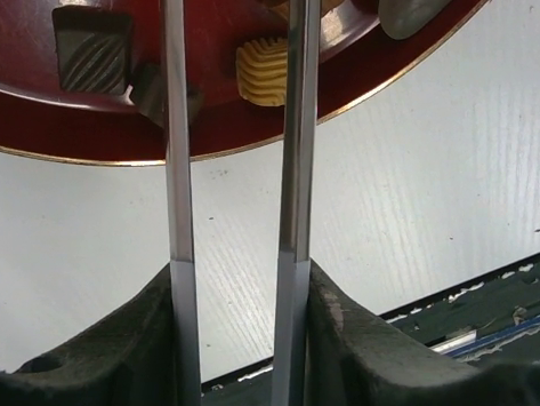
How much distance separates the camera from the surface at (385, 50)?
~19.1 cm
distance camera the surface at (249, 18)
~18.5 cm
Is it more than 10 cm from the camera to the surface at (351, 158)? Yes or no?
yes
Compute the depth of the surface at (77, 190) in camera coordinates.
~21.7 cm
Estimate how far from the lens the surface at (327, 112) is.
~19.0 cm
Checking: how far is the surface at (220, 201) from my camera right now?
~23.7 cm
Find the distance between the surface at (79, 303) and the camera.
~25.6 cm
